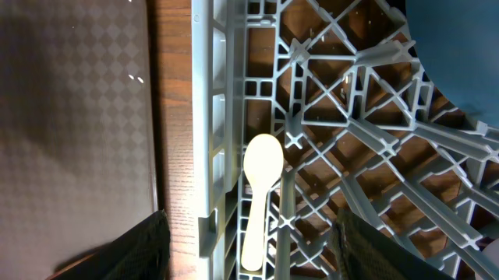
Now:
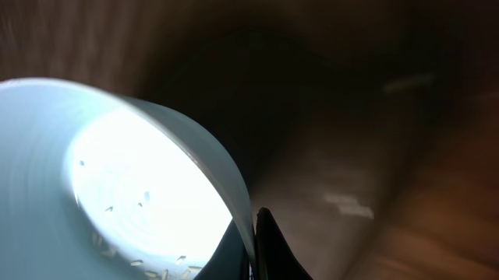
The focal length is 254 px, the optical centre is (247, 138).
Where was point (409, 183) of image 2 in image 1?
[158, 56]
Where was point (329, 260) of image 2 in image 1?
[144, 118]
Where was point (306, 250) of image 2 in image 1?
[131, 117]
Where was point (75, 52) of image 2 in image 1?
out of view
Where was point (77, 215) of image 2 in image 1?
out of view
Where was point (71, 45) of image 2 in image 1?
out of view
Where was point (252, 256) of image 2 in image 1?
on the gripper
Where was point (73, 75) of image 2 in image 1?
out of view
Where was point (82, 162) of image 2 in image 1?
out of view
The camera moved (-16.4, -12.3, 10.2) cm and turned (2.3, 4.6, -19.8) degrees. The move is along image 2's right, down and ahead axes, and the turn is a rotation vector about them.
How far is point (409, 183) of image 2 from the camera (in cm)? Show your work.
Same point in image 1: (158, 56)
Lens distortion: small
With the camera's turn undone = (158, 56) rotated by (-2.3, -4.6, 19.8) degrees = (169, 36)
Disparity in x = 169 − 409 = -240 px
Pixels from centre = 169 − 247 = -78 px
Depth = (focal length × move right − pixels from centre × move ahead) / disparity = (254 × (-16.4) − (-78) × 10.2) / (-240) = (-4165.6 − (-795.6)) / (-240) = -3370 / (-240) = 14.0 cm
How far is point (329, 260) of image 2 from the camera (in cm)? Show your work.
Same point in image 1: (144, 118)
Lens distortion: small
With the camera's turn undone = (144, 118) rotated by (-2.3, -4.6, 19.8) degrees = (132, 89)
Disparity in x = 132 − 329 = -197 px
Pixels from centre = 132 − 247 = -115 px
Depth = (focal length × move right − pixels from centre × move ahead) / disparity = (254 × (-16.4) − (-115) × 10.2) / (-197) = (-4165.6 − (-1173)) / (-197) = -2992.6 / (-197) = 15.2 cm
